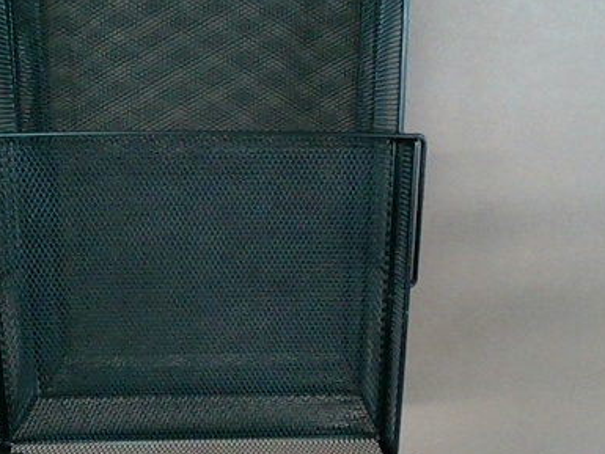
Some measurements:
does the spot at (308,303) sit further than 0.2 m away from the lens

yes

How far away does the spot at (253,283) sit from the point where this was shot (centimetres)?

I'd say 49.2 cm.

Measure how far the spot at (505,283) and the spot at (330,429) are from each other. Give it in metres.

About 0.213 m, straight-line.

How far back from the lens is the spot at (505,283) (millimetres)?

About 520 mm.

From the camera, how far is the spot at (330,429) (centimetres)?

Somewhere near 39.5 cm.

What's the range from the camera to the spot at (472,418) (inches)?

Approximately 21.3 in.

